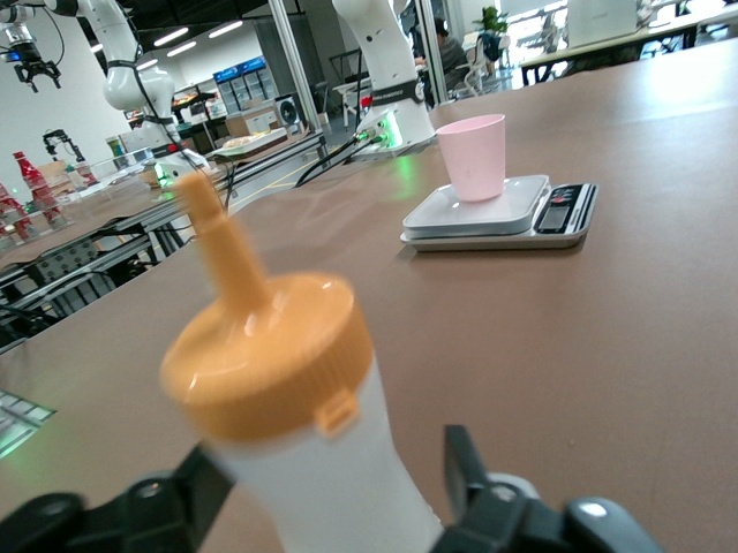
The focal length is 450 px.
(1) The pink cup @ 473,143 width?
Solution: 0.064 meters
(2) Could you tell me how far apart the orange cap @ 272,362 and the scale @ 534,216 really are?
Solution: 0.428 meters
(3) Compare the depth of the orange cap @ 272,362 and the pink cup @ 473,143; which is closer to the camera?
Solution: The orange cap
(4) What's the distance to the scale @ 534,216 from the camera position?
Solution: 0.466 meters
